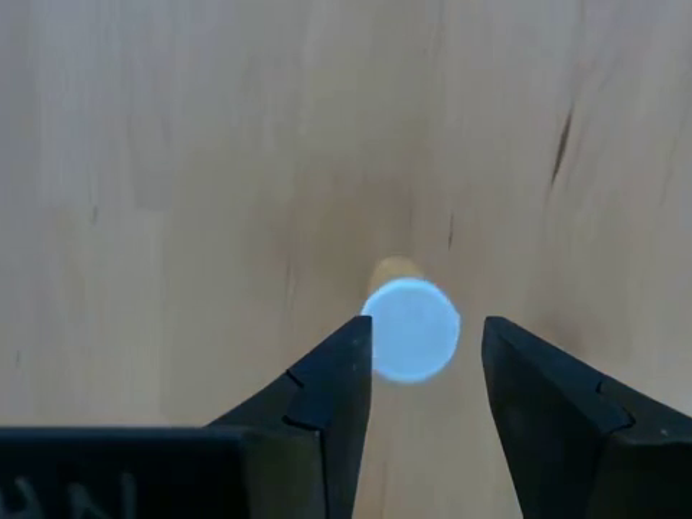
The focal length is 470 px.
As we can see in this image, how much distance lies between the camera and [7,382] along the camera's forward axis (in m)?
0.178

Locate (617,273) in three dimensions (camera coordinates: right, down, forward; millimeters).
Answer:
(104, 5, 169)

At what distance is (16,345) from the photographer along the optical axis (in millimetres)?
177

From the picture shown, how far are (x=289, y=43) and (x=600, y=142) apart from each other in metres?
0.116

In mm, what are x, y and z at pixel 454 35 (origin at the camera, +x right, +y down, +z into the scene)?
(38, -78, 160)

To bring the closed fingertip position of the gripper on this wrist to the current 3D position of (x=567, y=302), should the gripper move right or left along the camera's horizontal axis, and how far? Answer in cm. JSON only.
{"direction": "right", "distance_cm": 6.5}

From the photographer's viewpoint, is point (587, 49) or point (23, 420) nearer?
point (587, 49)

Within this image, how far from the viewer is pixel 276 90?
0.164 metres

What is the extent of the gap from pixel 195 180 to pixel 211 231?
1.8 cm

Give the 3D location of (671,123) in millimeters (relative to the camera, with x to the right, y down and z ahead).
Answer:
(120, -50, 162)

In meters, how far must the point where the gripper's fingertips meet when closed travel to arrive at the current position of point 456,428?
0.087

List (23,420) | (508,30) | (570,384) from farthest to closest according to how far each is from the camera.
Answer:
1. (23,420)
2. (508,30)
3. (570,384)

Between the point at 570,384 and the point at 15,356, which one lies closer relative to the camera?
the point at 570,384

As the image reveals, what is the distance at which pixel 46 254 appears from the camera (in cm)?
17.2

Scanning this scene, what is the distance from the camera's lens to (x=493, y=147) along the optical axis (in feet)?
0.540

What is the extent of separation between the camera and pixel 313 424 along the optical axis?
0.062m

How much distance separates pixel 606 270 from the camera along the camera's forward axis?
169 millimetres

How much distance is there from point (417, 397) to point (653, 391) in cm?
9.5

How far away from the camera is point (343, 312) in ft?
0.567

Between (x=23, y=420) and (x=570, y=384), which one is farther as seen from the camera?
(x=23, y=420)

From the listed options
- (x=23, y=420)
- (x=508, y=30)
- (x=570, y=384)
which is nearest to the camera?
(x=570, y=384)

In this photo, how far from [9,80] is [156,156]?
0.175ft

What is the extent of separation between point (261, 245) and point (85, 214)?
6.2 centimetres

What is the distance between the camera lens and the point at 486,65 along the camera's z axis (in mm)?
161

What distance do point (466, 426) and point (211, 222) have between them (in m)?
0.123

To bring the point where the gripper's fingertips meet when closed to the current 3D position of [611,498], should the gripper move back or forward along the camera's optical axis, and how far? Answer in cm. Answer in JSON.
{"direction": "back", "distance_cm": 5.3}

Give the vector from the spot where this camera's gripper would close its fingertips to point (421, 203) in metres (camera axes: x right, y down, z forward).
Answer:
(0.009, -0.040, 0.059)
